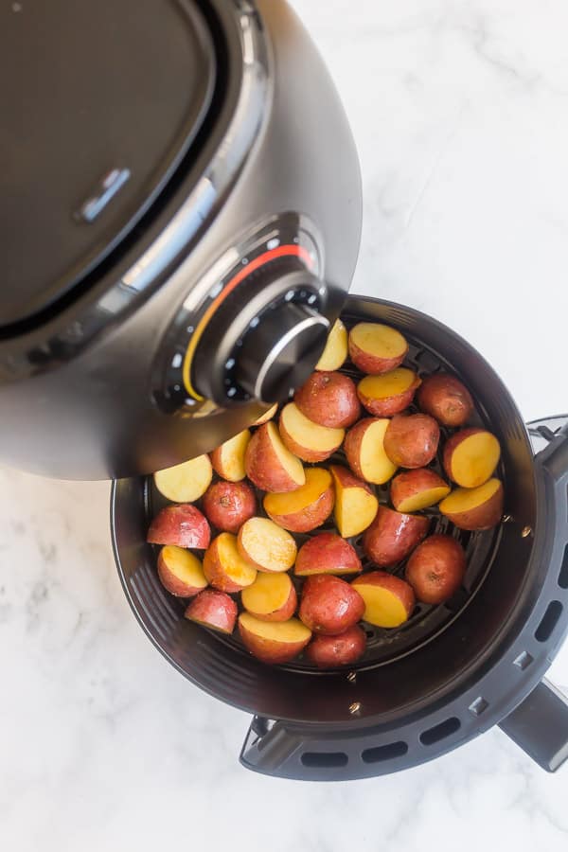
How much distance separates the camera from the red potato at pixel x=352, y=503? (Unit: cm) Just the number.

74.7

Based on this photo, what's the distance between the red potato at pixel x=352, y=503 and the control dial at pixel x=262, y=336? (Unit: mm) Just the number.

243

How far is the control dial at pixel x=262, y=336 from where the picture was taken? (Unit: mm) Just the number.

525

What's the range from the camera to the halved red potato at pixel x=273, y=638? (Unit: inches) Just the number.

28.9

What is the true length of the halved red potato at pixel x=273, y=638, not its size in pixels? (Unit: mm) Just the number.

42

